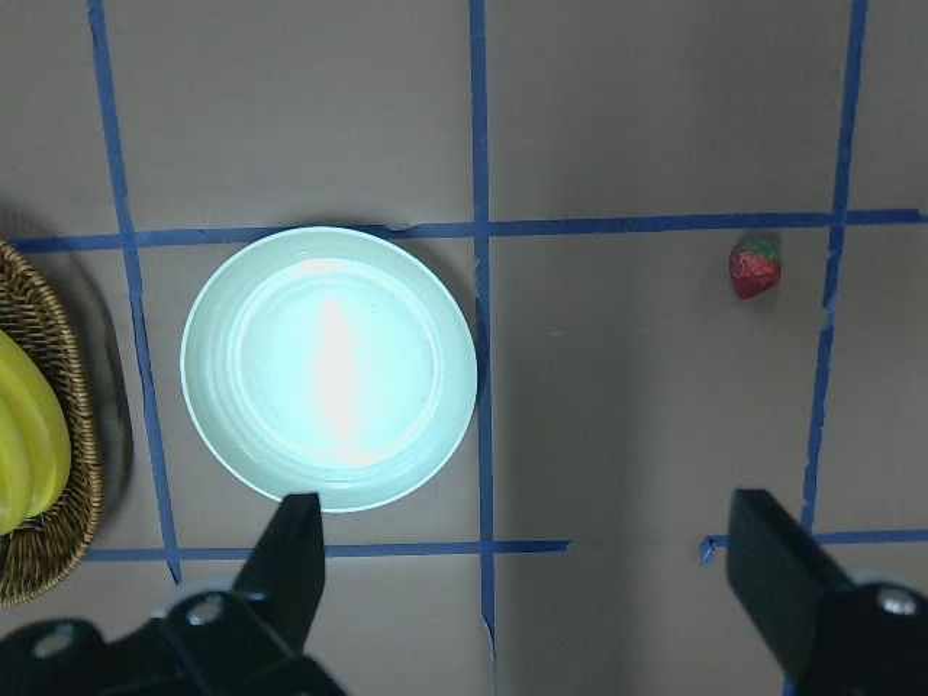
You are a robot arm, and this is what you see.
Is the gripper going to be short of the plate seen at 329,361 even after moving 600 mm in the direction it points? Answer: no
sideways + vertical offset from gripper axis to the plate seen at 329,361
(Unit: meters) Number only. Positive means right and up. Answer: [-0.119, -0.036]
